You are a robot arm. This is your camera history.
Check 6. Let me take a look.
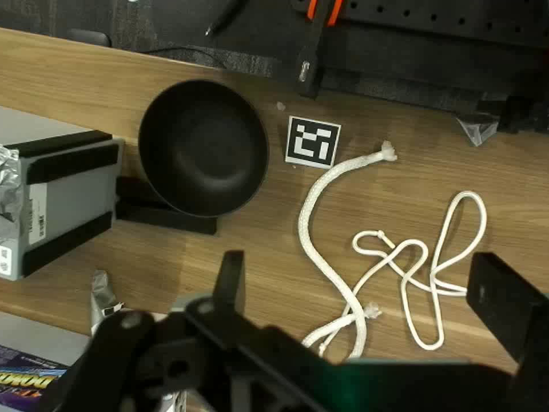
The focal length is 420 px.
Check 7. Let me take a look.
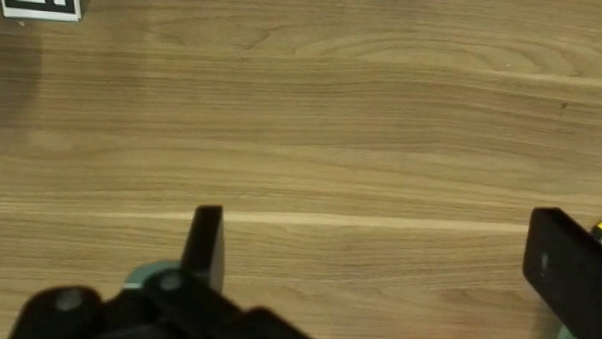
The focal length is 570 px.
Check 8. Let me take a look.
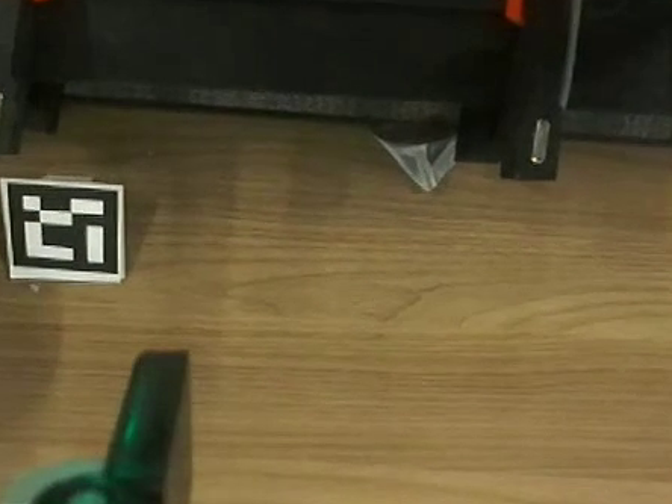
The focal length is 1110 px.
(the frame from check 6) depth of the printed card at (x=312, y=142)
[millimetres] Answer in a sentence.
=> It's about 544 mm away.
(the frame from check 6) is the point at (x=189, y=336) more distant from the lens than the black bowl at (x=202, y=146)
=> Nope.
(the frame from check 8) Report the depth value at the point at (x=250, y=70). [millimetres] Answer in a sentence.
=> The camera is 500 mm from the point at (x=250, y=70).
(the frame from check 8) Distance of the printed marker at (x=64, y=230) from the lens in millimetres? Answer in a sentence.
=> It's 608 mm away.
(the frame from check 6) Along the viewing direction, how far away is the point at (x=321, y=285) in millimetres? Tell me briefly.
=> Roughly 622 mm from the viewpoint.
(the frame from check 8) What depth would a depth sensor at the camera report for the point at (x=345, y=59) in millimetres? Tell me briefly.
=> Looks like 500 mm.
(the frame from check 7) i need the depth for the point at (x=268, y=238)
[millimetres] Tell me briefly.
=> Close to 608 mm.
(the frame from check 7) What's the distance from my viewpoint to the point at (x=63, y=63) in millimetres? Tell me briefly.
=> Roughly 510 mm from the viewpoint.
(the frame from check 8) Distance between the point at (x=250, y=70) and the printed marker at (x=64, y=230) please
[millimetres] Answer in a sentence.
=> The distance is about 171 mm.
